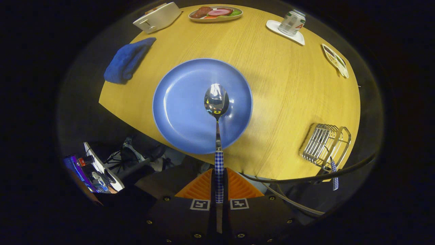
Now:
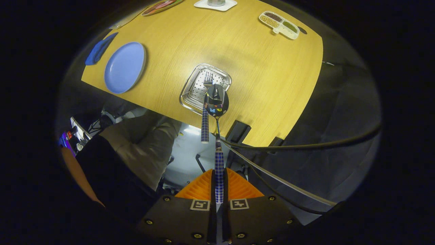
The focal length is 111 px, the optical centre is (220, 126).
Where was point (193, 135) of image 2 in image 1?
hidden
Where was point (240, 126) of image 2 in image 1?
[326, 169]
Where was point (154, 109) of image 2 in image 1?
[255, 168]
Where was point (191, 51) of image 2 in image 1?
[301, 96]
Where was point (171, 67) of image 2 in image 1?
[283, 115]
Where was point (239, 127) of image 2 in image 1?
[326, 170]
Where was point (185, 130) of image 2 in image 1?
hidden
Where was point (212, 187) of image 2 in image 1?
on the gripper
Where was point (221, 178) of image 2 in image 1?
on the gripper
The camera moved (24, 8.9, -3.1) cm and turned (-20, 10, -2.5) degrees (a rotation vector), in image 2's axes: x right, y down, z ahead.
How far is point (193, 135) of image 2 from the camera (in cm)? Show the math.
Same point in image 1: hidden, so can't triangulate
Depth ≈ 121.4 cm
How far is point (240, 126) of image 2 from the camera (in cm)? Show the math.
Same point in image 1: (326, 169)
Lens distortion: too large to triangulate
Depth ≈ 33.6 cm
